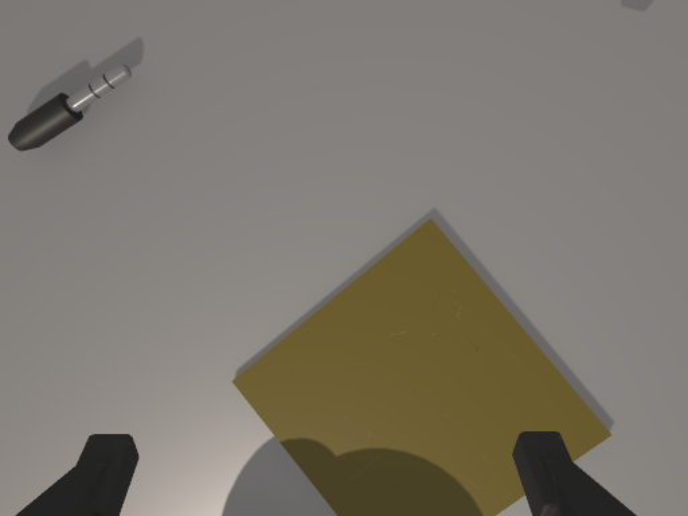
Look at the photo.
Where along the depth axis is the tile located at x=414, y=390, counting from the camera?
approximately 204 mm
distance from camera to the plug located at x=62, y=112?
approximately 211 mm
Estimate the distance from the camera to the point at x=311, y=413.
approximately 211 mm
Could you check if the point at x=360, y=257 is closer to the camera than 100 mm?
no
Does the point at x=315, y=152 lie beyond 120 mm of the camera?
yes
depth from camera for the point at x=219, y=126
approximately 214 mm
Say how far the point at x=602, y=378 is from the plug located at x=62, y=112.
approximately 241 mm
Depth of the point at x=602, y=378 from the viewer?
approximately 196 mm
